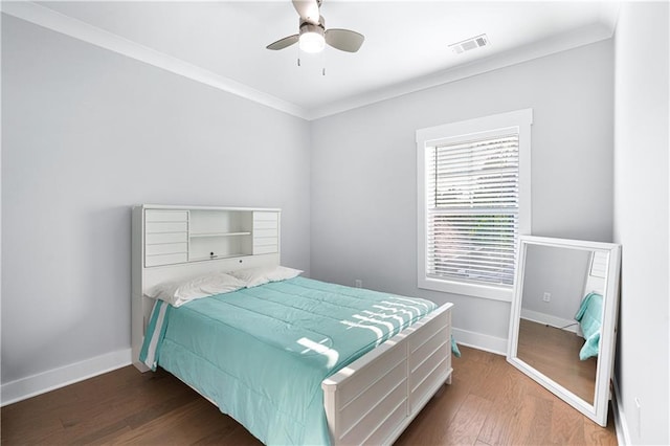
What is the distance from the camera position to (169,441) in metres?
1.85

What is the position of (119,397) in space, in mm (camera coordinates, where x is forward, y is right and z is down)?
(2307, -1589, 1287)

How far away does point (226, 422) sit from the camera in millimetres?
2021

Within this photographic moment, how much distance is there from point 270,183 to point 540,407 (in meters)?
3.47

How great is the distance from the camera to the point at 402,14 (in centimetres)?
234

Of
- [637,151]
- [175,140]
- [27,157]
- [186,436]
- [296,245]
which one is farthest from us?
[296,245]

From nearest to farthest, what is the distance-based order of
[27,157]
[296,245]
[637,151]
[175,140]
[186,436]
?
[637,151], [186,436], [27,157], [175,140], [296,245]

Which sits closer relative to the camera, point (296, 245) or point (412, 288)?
point (412, 288)

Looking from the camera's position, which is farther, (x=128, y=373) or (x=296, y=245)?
(x=296, y=245)

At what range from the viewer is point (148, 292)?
2.69 m

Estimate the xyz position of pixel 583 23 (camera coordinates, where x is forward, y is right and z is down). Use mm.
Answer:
(2439, 1942, -1557)

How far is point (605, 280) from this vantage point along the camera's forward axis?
212cm

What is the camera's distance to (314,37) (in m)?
2.04

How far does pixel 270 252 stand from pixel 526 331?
273 cm

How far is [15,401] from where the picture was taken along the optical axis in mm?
2229

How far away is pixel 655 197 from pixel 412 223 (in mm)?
2349

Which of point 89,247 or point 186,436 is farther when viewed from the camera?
point 89,247

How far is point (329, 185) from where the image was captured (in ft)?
14.4

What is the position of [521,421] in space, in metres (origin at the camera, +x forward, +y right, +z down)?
(2.01, 1.20, 1.28)

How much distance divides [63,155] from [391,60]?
293cm

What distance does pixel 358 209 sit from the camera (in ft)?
13.3

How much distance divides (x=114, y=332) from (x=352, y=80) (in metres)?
3.41

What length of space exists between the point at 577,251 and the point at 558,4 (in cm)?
181
